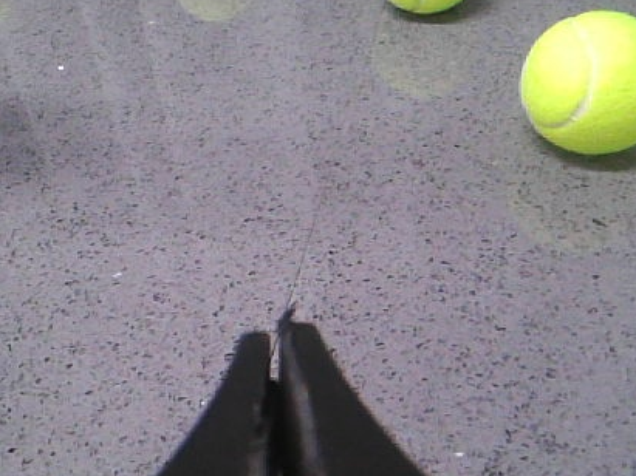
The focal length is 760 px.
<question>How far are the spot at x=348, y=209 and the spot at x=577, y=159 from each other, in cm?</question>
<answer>11.1 cm.</answer>
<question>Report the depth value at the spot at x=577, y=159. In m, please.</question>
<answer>0.361 m.</answer>
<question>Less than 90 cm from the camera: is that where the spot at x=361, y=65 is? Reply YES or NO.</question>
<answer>YES.</answer>
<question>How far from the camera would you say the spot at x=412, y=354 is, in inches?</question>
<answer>11.3 in.</answer>
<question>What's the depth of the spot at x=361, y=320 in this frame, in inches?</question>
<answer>11.8 in.</answer>
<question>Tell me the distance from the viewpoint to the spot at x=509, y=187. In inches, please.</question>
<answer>13.8 in.</answer>
